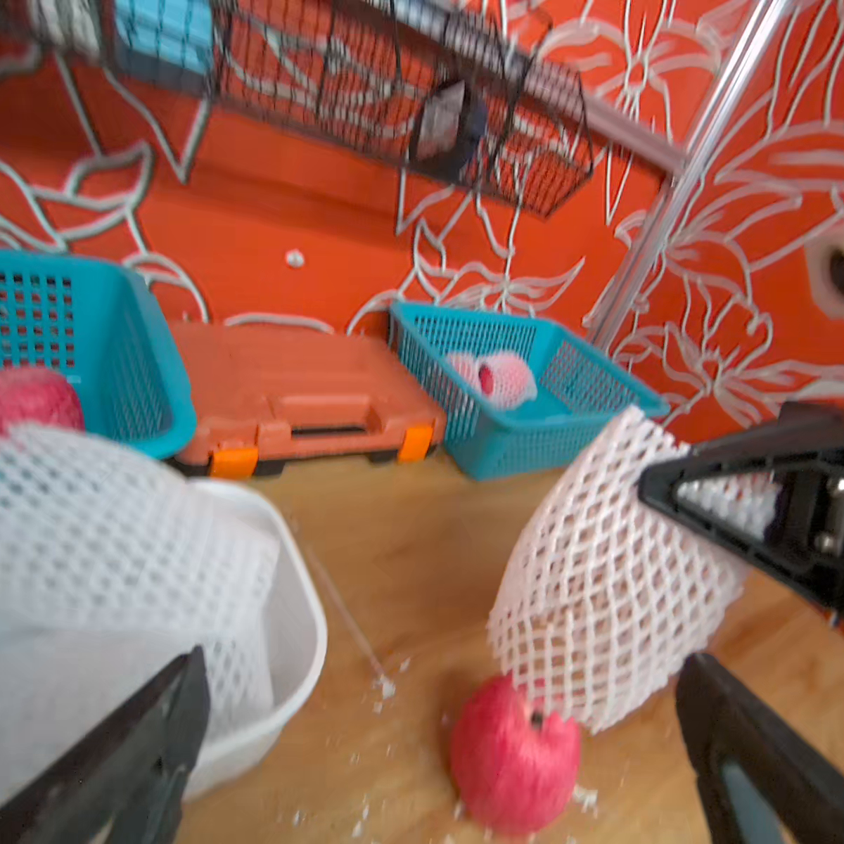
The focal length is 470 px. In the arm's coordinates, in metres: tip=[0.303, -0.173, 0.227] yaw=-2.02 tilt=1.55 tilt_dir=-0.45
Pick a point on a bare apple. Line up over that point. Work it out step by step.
Bare apple: pixel (515, 752)
Going straight down, the gripper lands: below the image
Error right in the image ≈ 0.095 m
Error up in the image ≈ 0.085 m
Image right, in the arm's axes = (cos(yaw), sin(yaw)) = (cos(-2.02), sin(-2.02)) = (-0.434, -0.901)
Image up, in the arm's axes = (-sin(yaw), cos(yaw)) = (0.901, -0.434)
Move = error right · image right + error up · image up = 0.095 · (-0.434, -0.901) + 0.085 · (0.901, -0.434) = (0.035, -0.122) m
Goal = tip + move = (0.303, -0.173) + (0.035, -0.122) = (0.338, -0.295) m
Distance to move = √(0.035² + (-0.122)²) = 0.127 m
Lined up to begin with (within 0.02 m)? 0.127 ≥ 0.02, so no
